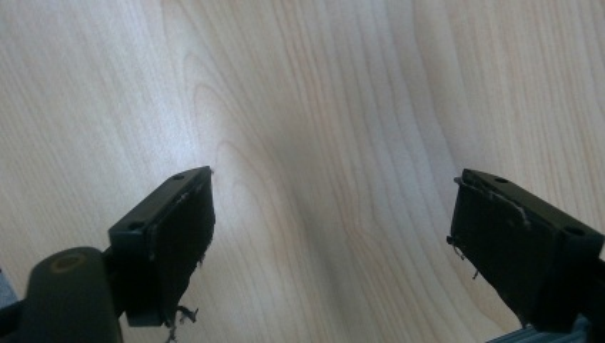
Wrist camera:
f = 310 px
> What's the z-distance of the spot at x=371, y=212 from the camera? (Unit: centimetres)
It's roughly 16.8 centimetres from the lens.
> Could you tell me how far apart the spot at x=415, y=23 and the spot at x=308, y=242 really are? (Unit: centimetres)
About 12.5 centimetres.
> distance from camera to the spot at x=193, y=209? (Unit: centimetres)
Roughly 8.5 centimetres.
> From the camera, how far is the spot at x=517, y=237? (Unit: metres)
Its depth is about 0.073 metres.
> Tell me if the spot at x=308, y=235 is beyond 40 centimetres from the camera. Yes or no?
No
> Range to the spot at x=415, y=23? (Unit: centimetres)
It's about 15.3 centimetres away.
